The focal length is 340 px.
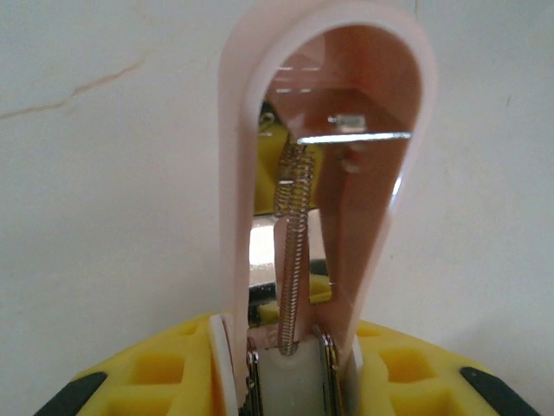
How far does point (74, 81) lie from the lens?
0.13 meters

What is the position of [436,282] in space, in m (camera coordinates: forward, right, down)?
(0.138, 0.065, 0.031)

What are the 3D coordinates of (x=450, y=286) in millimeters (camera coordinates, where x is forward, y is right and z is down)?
(139, 71, 32)

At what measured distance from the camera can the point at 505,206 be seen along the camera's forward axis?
15.6cm

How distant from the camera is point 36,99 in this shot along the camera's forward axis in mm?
123

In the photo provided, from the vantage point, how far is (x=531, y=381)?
135 mm

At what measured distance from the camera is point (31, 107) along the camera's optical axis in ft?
0.40

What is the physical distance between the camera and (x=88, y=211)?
0.382 feet

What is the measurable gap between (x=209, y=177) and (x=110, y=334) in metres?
0.06

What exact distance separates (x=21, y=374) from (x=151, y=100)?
3.95 inches

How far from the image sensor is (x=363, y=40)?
5.3 cm

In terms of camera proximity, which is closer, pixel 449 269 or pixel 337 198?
pixel 337 198

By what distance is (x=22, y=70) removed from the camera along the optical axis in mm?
125

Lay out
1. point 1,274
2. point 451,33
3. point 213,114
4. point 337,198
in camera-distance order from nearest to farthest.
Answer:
point 337,198, point 1,274, point 213,114, point 451,33

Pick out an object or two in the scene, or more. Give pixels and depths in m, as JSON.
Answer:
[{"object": "bright flat metal plate", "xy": [356, 136], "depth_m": 0.052}, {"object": "thin coiled steel spring", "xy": [293, 260], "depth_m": 0.066}, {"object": "stapler", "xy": [363, 198], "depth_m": 0.061}]

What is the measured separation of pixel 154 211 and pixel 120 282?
0.03 m

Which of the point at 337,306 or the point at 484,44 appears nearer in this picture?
the point at 337,306

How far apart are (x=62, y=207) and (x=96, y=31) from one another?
0.242ft
